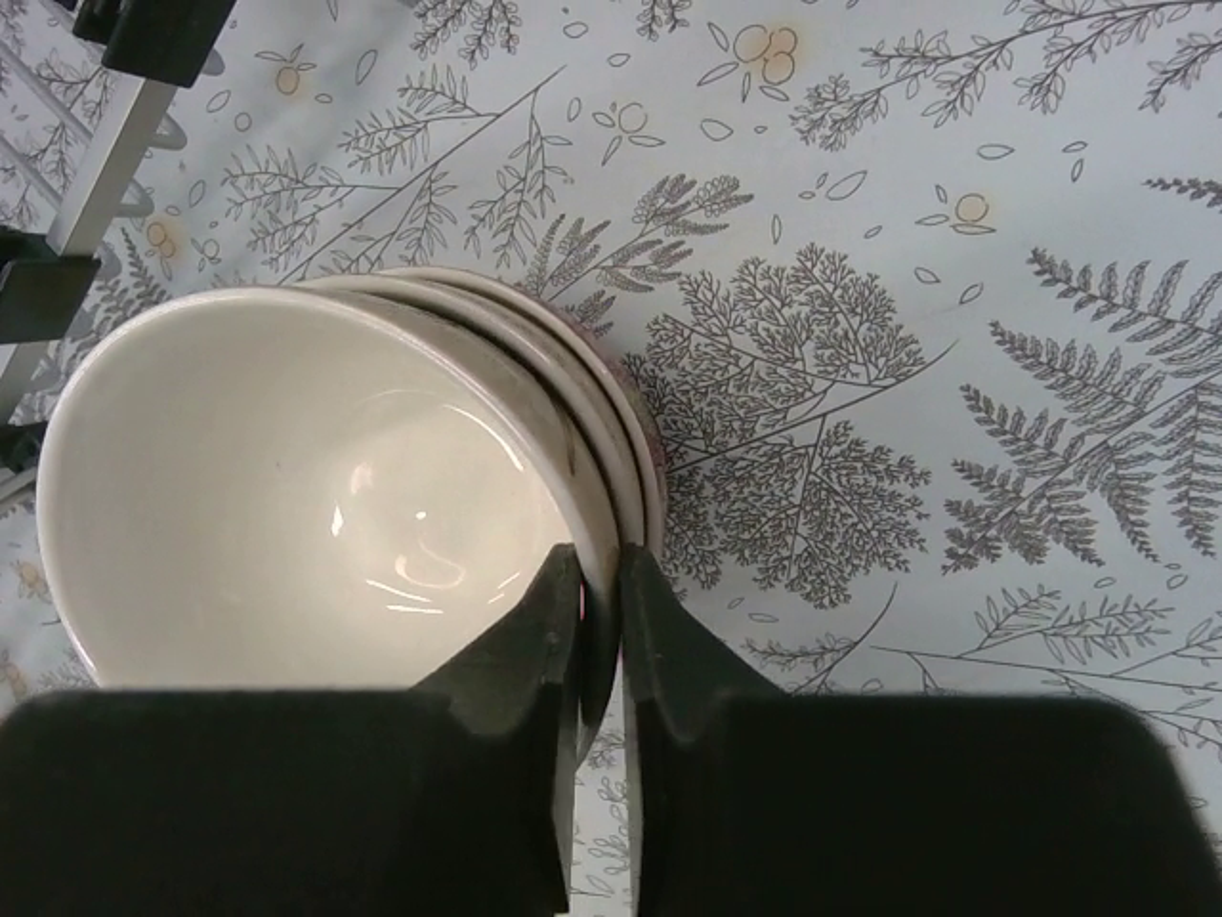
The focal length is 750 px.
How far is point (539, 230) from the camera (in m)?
0.23
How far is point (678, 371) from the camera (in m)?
0.22
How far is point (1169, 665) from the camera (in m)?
0.20
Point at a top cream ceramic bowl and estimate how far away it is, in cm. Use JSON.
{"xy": [287, 478], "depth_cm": 18.1}
